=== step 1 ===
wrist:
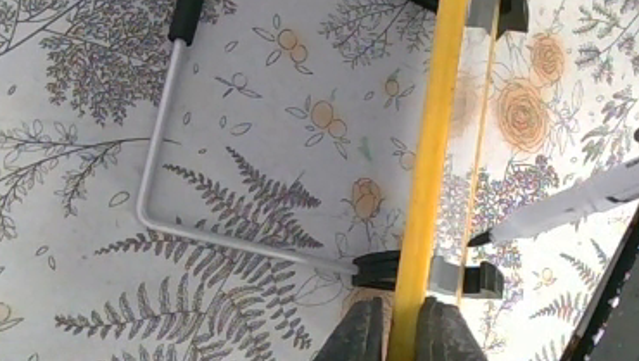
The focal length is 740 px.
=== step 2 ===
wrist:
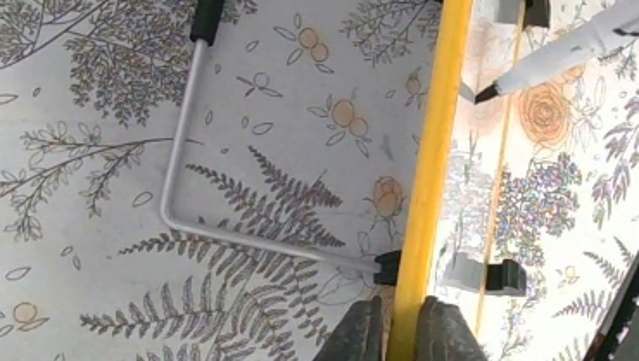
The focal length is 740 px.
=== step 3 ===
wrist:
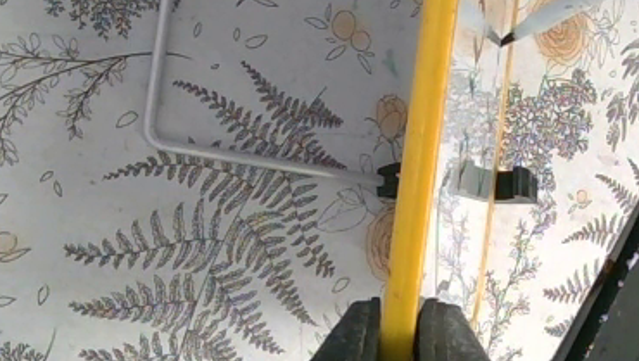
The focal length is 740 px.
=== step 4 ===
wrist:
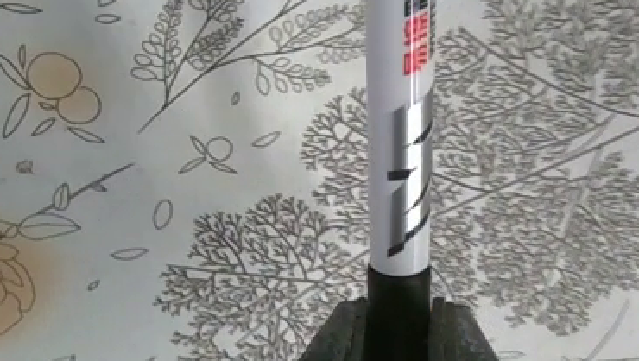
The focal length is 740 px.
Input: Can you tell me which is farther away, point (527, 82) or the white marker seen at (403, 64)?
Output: Point (527, 82)
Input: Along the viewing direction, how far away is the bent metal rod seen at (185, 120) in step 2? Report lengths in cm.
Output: 31.3 cm
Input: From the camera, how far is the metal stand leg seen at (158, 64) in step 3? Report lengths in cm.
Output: 28.5 cm
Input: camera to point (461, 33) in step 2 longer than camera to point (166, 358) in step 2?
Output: No
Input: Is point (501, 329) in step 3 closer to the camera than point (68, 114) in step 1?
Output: No
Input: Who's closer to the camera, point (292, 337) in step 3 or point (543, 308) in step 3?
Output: Point (292, 337) in step 3
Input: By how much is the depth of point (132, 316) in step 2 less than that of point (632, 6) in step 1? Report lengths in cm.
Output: 17.7 cm
